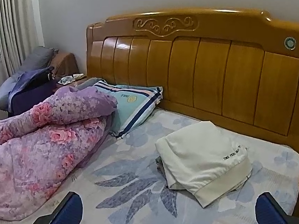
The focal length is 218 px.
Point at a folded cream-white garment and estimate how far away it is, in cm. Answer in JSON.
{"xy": [204, 164], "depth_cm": 78.0}
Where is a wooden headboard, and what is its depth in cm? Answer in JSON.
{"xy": [210, 70], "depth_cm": 103.0}
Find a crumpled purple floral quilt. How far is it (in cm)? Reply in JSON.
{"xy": [10, 158], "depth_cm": 77.8}
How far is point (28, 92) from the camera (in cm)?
182.5
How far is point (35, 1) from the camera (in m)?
2.27
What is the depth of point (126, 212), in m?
0.70
